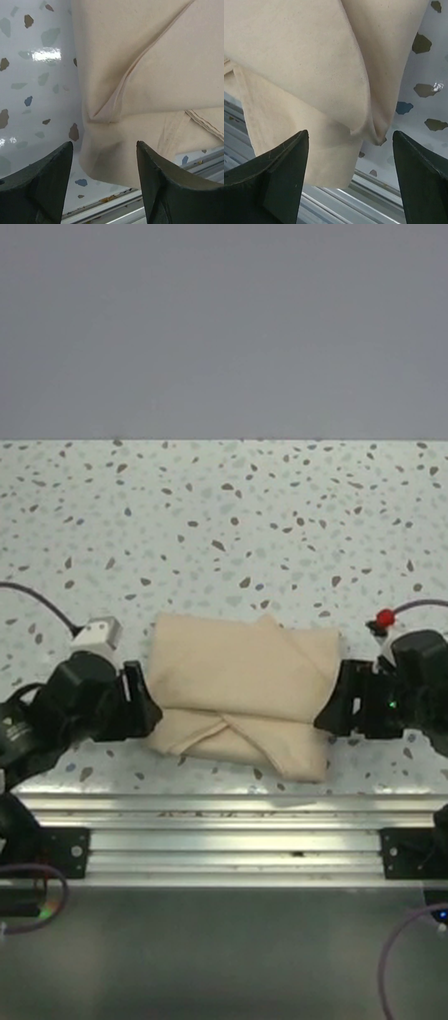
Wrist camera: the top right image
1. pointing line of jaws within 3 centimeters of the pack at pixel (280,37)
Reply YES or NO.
NO
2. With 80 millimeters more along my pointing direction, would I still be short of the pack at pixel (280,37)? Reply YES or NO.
NO
